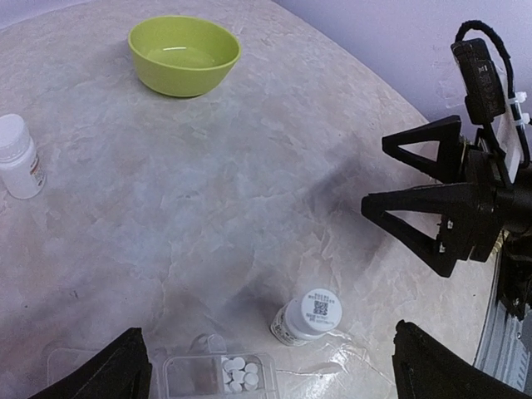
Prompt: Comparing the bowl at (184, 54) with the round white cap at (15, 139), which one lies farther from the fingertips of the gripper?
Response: the bowl

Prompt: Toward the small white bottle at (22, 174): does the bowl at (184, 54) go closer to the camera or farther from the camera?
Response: closer

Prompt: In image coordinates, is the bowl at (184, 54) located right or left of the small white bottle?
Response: right

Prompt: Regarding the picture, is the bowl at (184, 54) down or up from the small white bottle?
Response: up

